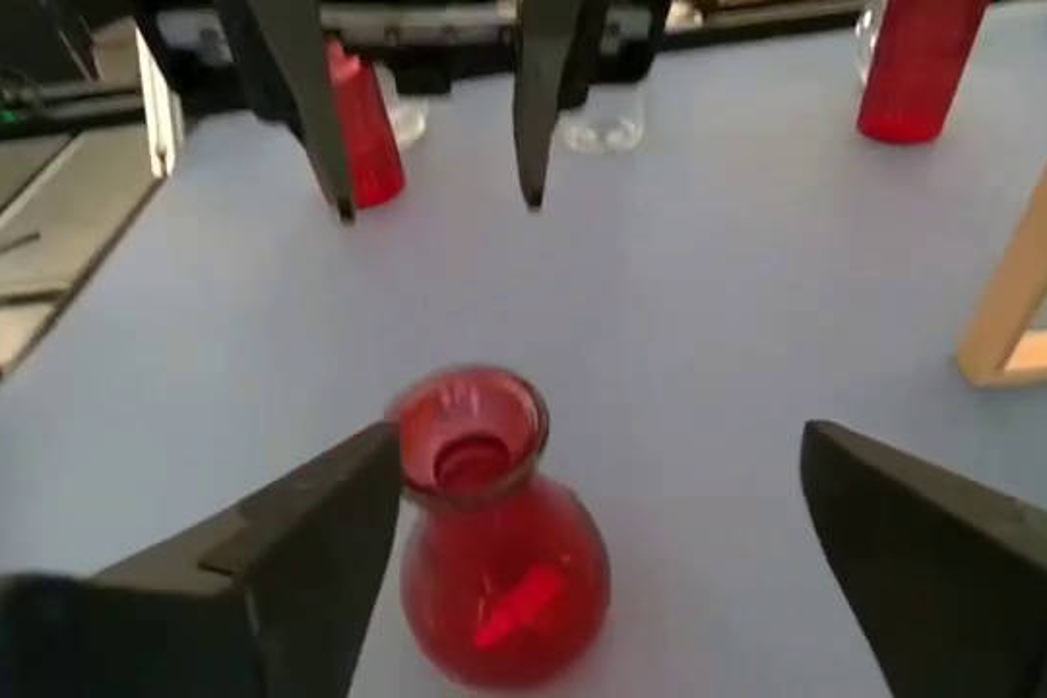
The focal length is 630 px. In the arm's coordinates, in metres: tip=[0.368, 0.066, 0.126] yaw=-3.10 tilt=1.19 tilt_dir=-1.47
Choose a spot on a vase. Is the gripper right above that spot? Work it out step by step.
Vase: at (497, 553)
Where the gripper would land: below the image
Offset right in the image: about -0.027 m
Offset up in the image: about 0.013 m
Image right, in the arm's axes = (cos(yaw), sin(yaw)) = (cos(-3.10), sin(-3.10)) = (-0.999, -0.042)
Image up, in the arm's axes = (-sin(yaw), cos(yaw)) = (0.042, -0.999)
Move = offset right * image right + offset up * image up = -0.027 * (-0.999, -0.042) + 0.013 * (0.042, -0.999) = (0.028, -0.012) m
New position = tip + move = (0.368, 0.066) + (0.028, -0.012) = (0.396, 0.054) m
Length of the move = sqrt(0.028^2 + (-0.012)^2) = 0.030 m
Lined up (within 0.02 m)? 0.030 >= 0.02, so no
